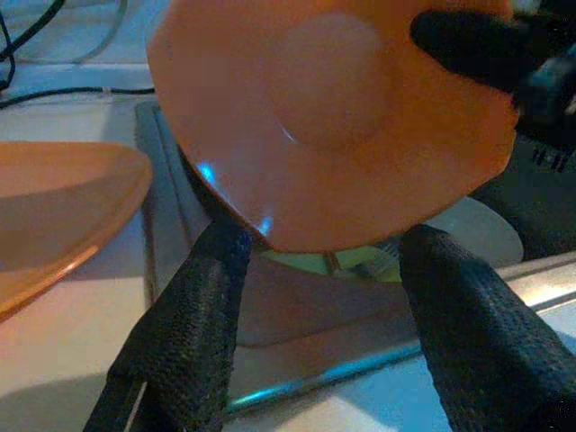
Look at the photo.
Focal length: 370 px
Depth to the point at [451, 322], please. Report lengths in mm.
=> 71 mm
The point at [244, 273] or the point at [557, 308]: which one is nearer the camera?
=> the point at [244, 273]
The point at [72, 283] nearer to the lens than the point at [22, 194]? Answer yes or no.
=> yes
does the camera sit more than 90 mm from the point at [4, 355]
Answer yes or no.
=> yes
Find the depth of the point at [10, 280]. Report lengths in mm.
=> 158 mm
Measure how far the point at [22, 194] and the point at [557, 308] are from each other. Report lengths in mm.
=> 305 mm
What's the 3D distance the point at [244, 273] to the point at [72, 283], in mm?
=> 116 mm
